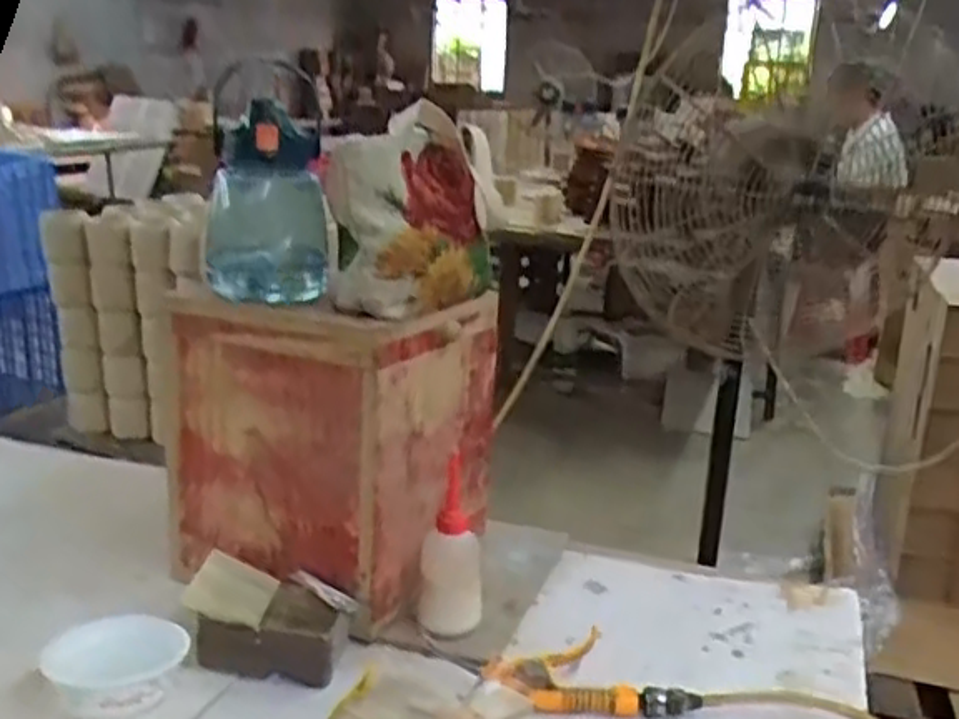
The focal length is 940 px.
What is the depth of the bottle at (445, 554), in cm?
91.1
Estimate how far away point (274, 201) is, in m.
0.876
